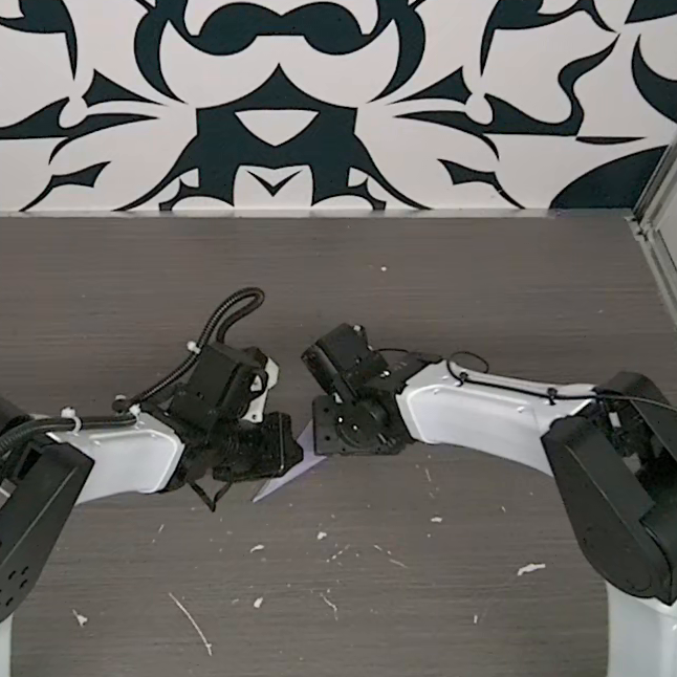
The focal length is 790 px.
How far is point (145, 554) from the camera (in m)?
0.903
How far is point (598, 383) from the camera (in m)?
0.577
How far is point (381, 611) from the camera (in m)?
0.864
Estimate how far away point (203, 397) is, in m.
0.781
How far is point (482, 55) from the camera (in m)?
1.085
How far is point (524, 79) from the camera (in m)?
1.109
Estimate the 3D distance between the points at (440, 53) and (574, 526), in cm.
73.4
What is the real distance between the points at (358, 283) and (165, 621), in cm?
57.2
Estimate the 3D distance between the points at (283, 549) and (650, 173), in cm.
82.9
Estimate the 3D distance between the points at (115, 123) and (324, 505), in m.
0.614
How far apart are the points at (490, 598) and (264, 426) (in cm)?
31.0
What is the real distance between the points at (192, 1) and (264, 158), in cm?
27.2
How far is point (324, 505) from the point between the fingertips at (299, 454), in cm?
6.6
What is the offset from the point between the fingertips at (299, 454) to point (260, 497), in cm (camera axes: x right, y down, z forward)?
-4.7, 4.7, -1.8
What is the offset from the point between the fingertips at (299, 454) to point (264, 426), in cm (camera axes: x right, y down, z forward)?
-4.4, -4.8, -8.4
